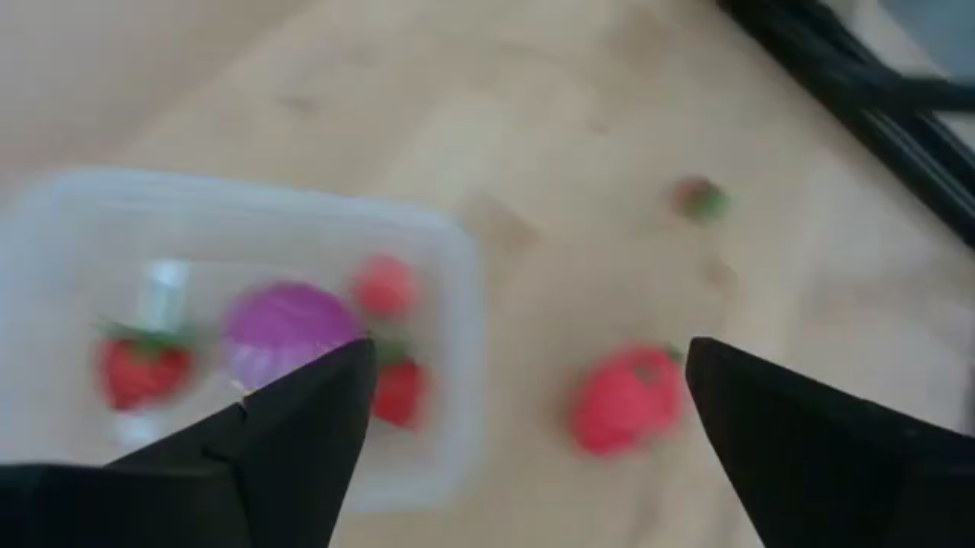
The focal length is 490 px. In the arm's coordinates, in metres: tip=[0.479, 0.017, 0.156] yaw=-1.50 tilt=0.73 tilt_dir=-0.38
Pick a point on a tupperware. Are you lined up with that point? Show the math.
Tupperware: at (92, 242)
Spot straight below the gripper: (412, 398)
Error right in the picture ≈ -0.144 m
Error up in the picture ≈ 0.067 m
Picture right, in the arm's axes = (cos(yaw), sin(yaw)) = (cos(-1.50), sin(-1.50)) = (0.071, -0.997)
Picture up, in the arm's axes = (-sin(yaw), cos(yaw)) = (0.997, 0.071)
Move = error right × picture right + error up × picture up = -0.144 × (0.071, -0.997) + 0.067 × (0.997, 0.071) = (0.057, 0.148) m
New position = tip + move = (0.479, 0.017) + (0.057, 0.148) = (0.536, 0.165) m
Distance to move = √(0.057² + 0.148²) = 0.159 m
Lined up (within 0.02 m)? 0.159 ≥ 0.02, so no
